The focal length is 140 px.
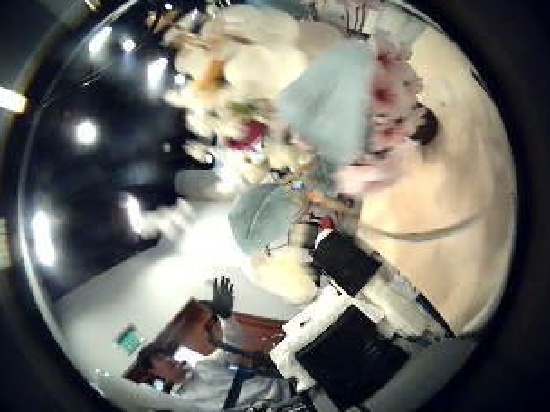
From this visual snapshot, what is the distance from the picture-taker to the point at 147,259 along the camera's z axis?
1.764m

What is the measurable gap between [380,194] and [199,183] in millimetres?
3031

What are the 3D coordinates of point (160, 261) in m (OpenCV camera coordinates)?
(-2.000, 0.976, 1.800)

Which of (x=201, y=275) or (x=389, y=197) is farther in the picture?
(x=201, y=275)

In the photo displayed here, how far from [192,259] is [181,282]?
0.447 metres

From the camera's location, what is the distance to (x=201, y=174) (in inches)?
104.31

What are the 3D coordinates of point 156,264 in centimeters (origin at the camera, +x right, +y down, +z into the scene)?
(-202.5, 102.2, 172.0)

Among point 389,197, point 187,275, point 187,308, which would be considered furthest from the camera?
point 187,275

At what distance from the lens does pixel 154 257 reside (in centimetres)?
183.6

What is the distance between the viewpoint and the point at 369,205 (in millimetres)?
583

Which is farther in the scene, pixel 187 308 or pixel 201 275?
pixel 201 275

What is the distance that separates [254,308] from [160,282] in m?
1.481

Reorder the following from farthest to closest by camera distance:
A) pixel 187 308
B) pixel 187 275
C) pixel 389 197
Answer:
pixel 187 275
pixel 187 308
pixel 389 197

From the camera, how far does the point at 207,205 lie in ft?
9.578

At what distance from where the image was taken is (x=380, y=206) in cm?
49.5

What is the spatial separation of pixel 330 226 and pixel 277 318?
135.5cm

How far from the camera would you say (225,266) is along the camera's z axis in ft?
6.166

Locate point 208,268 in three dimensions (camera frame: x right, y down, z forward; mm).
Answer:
(-1002, 961, 1836)

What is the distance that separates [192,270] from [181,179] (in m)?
2.034

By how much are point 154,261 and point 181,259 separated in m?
0.578

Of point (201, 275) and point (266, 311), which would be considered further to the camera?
point (201, 275)

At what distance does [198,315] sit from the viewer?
117.9cm

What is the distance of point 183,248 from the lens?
2.084 metres
